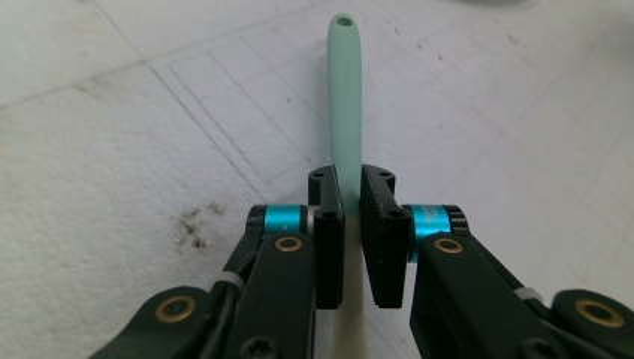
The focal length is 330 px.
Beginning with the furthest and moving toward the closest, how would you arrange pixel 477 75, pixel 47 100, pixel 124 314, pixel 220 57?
pixel 477 75, pixel 220 57, pixel 47 100, pixel 124 314

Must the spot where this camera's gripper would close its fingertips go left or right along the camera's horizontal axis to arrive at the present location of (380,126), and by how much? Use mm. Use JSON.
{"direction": "right", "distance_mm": 20}

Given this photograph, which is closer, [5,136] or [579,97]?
[5,136]

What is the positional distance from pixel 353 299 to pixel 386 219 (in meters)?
0.029

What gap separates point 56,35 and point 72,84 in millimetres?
30

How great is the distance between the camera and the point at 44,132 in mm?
113

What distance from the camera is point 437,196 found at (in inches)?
5.51

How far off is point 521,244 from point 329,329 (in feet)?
0.323

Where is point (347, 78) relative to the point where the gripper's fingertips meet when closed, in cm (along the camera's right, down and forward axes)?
(0.3, -4.9, 2.1)

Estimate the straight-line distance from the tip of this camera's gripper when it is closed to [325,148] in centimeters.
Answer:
3.3

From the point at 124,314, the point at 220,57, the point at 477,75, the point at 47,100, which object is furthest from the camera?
the point at 477,75

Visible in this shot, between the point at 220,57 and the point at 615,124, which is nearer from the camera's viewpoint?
the point at 220,57

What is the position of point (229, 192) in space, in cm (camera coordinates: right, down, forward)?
(-3.2, 0.5, 11.8)

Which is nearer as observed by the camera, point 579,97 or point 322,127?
point 322,127

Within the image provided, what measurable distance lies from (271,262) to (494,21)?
254 mm

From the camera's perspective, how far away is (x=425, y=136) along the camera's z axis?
0.513 ft

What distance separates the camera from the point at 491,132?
0.170m

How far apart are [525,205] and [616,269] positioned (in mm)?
46

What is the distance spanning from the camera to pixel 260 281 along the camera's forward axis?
5.6 centimetres

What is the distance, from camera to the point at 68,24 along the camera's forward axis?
14.0cm

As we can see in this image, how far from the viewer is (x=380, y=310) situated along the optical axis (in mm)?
97

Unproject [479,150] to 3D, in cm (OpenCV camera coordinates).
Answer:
(8.1, -1.4, 16.1)

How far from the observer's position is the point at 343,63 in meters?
0.140

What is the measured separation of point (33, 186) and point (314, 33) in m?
0.142

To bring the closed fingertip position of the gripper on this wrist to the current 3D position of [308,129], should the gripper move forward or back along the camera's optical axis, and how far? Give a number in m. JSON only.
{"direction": "forward", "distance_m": 0.028}

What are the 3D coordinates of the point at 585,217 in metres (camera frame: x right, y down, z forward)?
(0.129, 0.019, 0.154)

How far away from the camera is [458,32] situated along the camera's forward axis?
0.698ft
